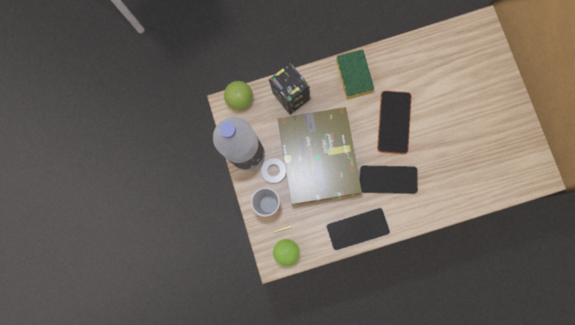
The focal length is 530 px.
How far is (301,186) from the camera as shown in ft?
4.188

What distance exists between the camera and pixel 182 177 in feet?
6.930

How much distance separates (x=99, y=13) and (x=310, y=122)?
4.501 feet

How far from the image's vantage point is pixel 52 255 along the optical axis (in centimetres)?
209.6

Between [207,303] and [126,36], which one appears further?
[126,36]

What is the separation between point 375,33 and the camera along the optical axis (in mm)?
2153

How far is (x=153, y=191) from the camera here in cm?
211.1

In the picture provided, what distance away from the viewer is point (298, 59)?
7.072 ft

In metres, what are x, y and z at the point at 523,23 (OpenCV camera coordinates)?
(0.554, -0.326, 1.249)

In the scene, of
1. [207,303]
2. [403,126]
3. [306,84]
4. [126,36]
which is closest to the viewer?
[306,84]

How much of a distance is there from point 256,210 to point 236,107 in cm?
26.7

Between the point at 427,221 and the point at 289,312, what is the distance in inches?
35.18

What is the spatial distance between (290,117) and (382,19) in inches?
41.35

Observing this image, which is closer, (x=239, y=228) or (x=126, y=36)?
(x=239, y=228)

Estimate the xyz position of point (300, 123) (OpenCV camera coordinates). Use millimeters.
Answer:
(31, -96, 1299)

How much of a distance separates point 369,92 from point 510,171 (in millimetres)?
395

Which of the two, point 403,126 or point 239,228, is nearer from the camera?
point 403,126

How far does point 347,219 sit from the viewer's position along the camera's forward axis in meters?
1.305

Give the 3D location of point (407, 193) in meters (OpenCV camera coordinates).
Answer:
(0.295, 0.076, 1.306)

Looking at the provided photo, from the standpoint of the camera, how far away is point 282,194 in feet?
4.366

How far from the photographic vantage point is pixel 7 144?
2.174 m

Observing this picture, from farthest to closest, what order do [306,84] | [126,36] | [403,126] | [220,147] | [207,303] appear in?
[126,36]
[207,303]
[403,126]
[306,84]
[220,147]

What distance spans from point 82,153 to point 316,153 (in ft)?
4.103
